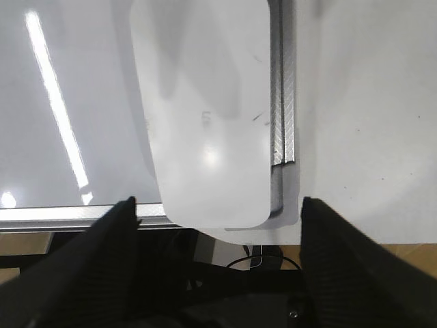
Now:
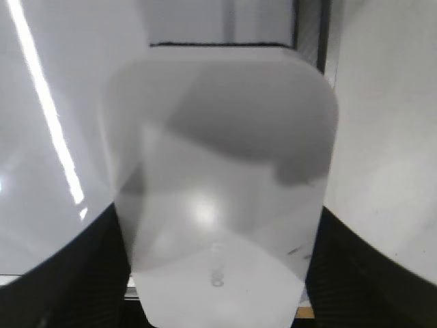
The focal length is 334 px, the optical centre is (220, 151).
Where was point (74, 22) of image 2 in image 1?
out of view
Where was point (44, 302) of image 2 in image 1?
on the gripper
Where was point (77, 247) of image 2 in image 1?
on the gripper
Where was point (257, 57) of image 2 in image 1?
out of view
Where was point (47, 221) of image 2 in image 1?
[48, 148]
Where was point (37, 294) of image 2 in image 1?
on the gripper
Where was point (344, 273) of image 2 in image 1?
on the gripper
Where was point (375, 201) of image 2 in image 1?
[348, 120]
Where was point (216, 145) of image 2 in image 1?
out of view
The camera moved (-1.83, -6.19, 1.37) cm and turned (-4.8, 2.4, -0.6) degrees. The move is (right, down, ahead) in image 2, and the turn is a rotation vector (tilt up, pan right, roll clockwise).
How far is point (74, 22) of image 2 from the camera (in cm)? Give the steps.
In image 1: out of view, so can't triangulate
Estimated depth: about 13.1 cm
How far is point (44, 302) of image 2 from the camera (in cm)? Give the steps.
In image 1: it moves with the camera, so can't triangulate
Estimated depth: about 6.4 cm
